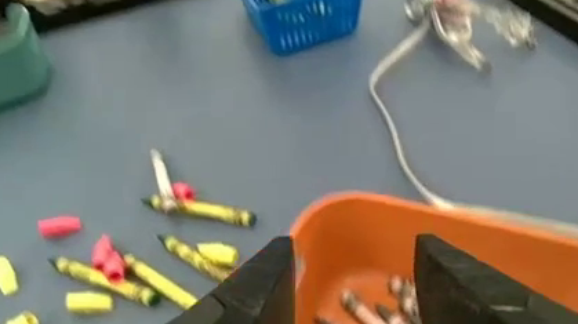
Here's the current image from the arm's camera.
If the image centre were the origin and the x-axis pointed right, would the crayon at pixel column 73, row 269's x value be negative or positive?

negative

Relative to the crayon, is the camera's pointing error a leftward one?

no

